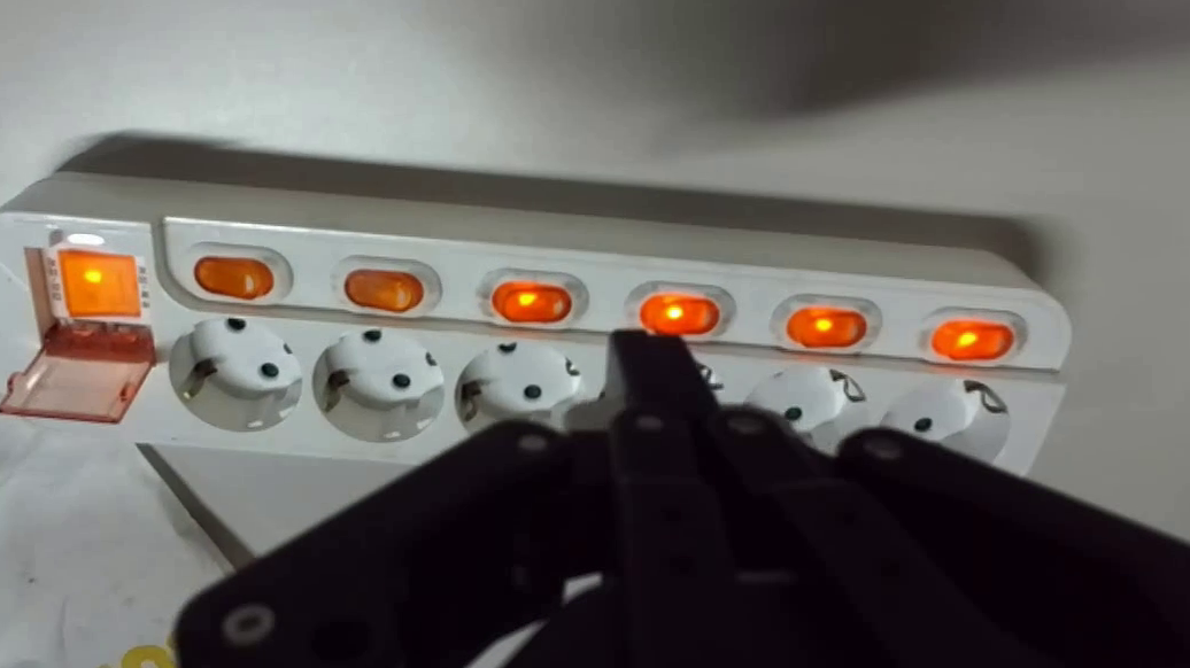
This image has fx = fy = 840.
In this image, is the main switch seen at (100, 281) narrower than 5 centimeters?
Yes.

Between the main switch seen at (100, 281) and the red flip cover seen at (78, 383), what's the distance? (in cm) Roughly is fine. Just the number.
3

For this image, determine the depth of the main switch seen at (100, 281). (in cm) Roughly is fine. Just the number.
24

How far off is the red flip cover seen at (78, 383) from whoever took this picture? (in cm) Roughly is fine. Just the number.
24

